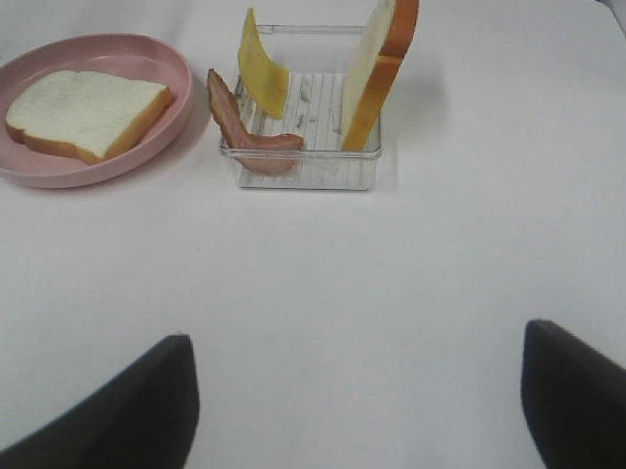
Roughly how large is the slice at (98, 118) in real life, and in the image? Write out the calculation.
Actual size ≈ 13.1 cm
Edge pixels: (13, 103), (150, 128)
Size in pixels = √((150 - 13)² + (128 - 103)²) = 139 px
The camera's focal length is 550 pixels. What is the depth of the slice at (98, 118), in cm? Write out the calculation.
Depth = focal length × actual size / size in pixels = 550 × 13.1 / 139 = 51.8 cm
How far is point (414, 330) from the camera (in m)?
0.387
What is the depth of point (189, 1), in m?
0.675
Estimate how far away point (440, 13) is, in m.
0.655
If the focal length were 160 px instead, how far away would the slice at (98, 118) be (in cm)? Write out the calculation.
Depth = focal length × actual size / size in pixels = 160 × 13.1 / 139 = 15.1 cm
